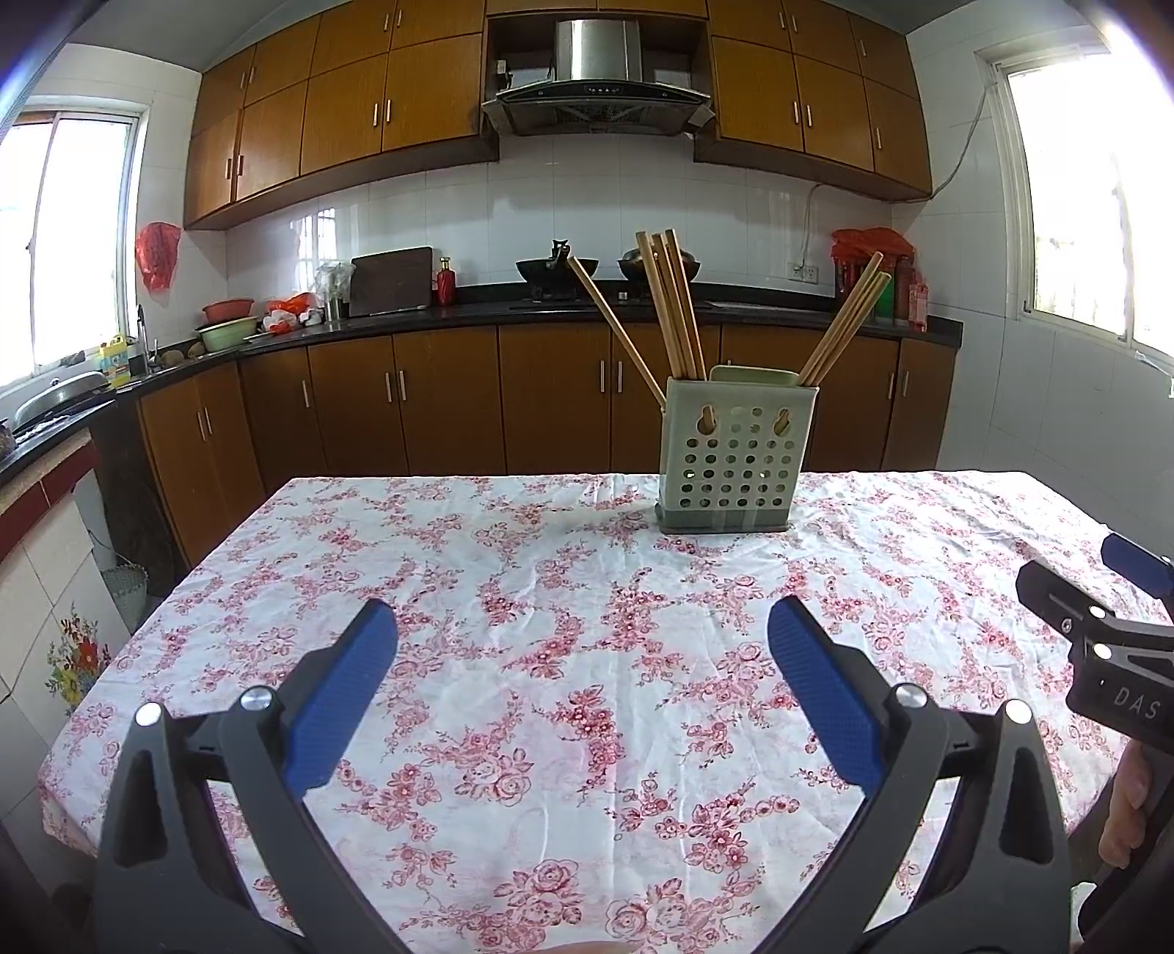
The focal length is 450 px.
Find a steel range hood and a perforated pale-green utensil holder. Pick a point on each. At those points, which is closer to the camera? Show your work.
Steel range hood: at (596, 91), depth ≈ 119.8 cm
Perforated pale-green utensil holder: at (731, 478), depth ≈ 39.0 cm
Compare the depths: 39.0 < 119.8
Closer to the camera: perforated pale-green utensil holder
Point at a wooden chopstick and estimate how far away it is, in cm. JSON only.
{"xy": [642, 236], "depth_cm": 26.6}
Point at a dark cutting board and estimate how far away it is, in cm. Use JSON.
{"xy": [389, 279], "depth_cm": 181.2}
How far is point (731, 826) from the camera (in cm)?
15.9
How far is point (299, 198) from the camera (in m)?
1.59
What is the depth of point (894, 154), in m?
1.27
